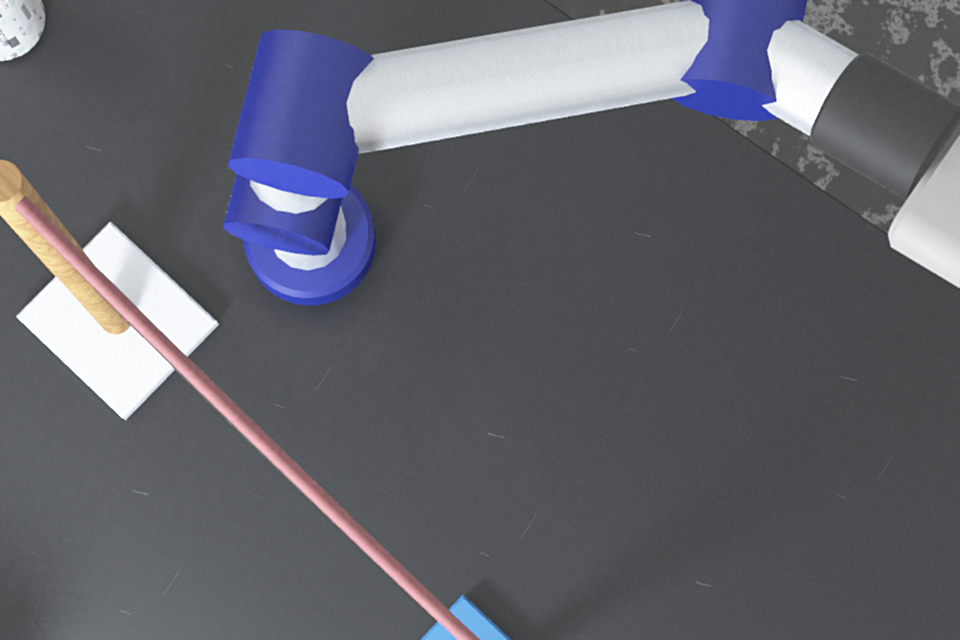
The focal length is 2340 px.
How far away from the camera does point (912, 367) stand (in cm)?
169.9

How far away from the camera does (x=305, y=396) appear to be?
1699 millimetres

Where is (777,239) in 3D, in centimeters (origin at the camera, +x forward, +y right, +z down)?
(171.8, 21.9, -5.9)

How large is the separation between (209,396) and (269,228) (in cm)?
15.2

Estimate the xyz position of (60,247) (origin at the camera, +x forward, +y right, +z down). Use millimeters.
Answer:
(1338, -240, -42)

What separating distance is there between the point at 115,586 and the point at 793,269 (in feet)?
1.781

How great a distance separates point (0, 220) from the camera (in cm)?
172.6

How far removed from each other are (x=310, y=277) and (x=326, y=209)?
0.166 m

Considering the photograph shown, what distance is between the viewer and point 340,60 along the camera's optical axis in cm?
134.0

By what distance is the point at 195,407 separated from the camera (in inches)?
66.85

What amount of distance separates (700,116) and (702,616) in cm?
36.9

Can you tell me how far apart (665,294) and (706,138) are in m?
0.122

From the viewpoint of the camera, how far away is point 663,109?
1.737 meters

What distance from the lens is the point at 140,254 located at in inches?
67.11

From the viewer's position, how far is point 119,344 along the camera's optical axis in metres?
1.692

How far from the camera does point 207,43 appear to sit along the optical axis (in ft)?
5.743

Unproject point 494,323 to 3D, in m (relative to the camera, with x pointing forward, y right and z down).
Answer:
(1.708, 0.011, 0.003)

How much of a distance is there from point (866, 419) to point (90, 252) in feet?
1.894
